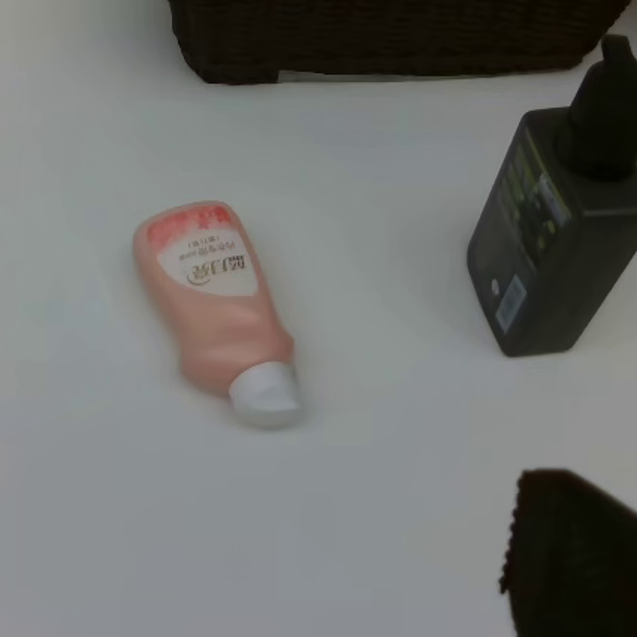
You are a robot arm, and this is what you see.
Trimming the image upward from its lower edge, which of the white cap at pixel (x=265, y=401) or the dark green rectangular pump bottle at pixel (x=571, y=210) is the last to be trimmed off? The dark green rectangular pump bottle
If the dark green rectangular pump bottle at pixel (x=571, y=210) is struck on the side facing away from the white cap at pixel (x=265, y=401), which way does it get knocked from the camera's view, left or right? Left
Pulling the dark green rectangular pump bottle at pixel (x=571, y=210) to centre it in the picture: is the leading edge its right or left side? Left
